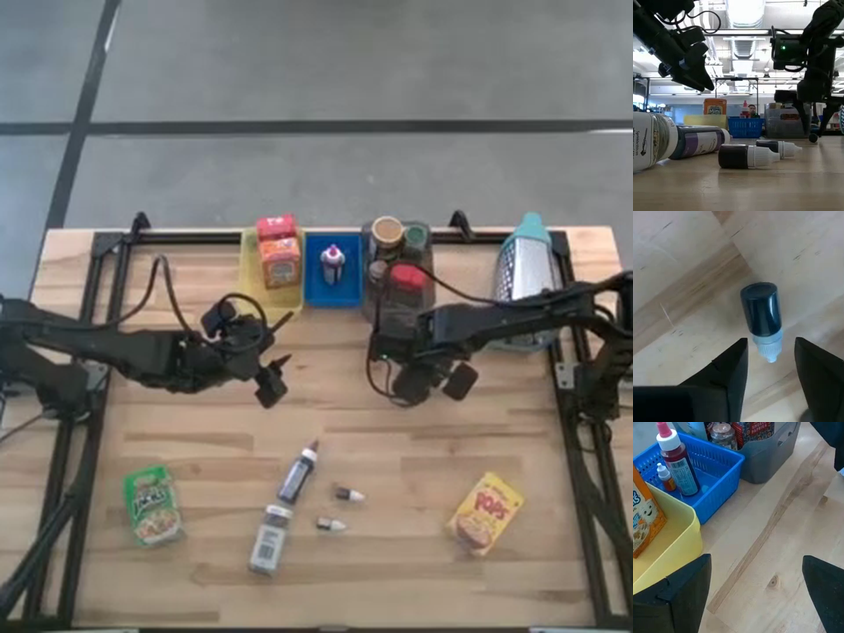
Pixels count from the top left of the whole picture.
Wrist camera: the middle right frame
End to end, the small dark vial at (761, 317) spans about 4.6 cm.
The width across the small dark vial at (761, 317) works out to 1.7 cm.
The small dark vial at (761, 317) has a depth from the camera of 9.3 cm.
